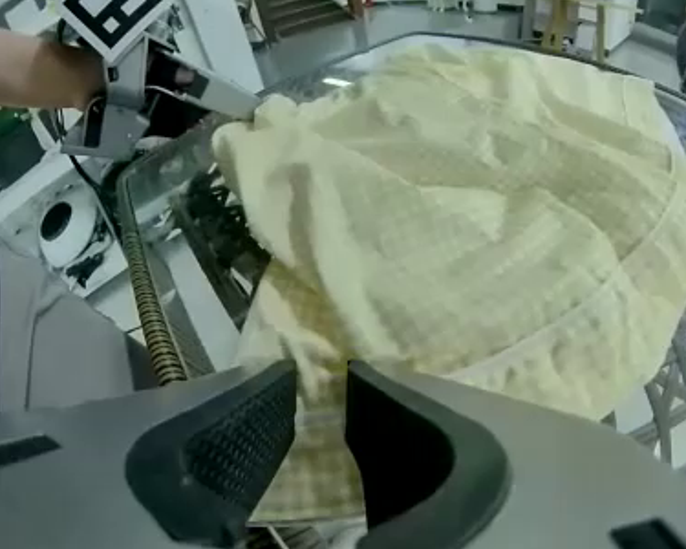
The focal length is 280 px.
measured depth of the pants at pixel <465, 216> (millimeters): 129
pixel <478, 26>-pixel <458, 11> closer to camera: pixel <478, 26>
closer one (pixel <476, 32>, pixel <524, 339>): pixel <524, 339>
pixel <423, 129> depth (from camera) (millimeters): 170
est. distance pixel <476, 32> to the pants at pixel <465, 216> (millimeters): 2967
